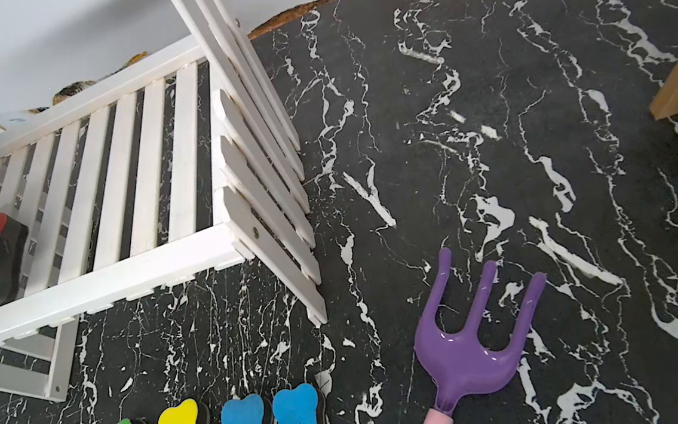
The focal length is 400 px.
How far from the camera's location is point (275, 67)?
1.727 ft

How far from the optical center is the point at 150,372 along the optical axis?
36.6 centimetres

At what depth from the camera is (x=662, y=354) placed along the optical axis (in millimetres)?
260

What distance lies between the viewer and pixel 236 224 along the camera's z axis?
21.3 centimetres

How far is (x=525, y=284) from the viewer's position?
0.305 meters

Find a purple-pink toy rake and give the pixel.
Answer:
(468,341)

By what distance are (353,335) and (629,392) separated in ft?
0.610

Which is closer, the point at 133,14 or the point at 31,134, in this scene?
the point at 31,134

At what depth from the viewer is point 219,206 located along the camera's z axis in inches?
8.32

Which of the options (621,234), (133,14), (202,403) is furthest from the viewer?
(133,14)

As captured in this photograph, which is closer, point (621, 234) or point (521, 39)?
point (621, 234)

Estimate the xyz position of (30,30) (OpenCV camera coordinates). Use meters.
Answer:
(-0.421, -0.228, 0.551)

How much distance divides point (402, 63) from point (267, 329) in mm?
301

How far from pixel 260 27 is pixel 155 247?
1.420 ft

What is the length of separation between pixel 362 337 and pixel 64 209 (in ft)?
0.860

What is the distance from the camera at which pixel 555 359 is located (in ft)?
0.904

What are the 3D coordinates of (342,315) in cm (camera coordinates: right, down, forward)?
(0.2, 8.3, 33.6)

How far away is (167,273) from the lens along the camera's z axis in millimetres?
226
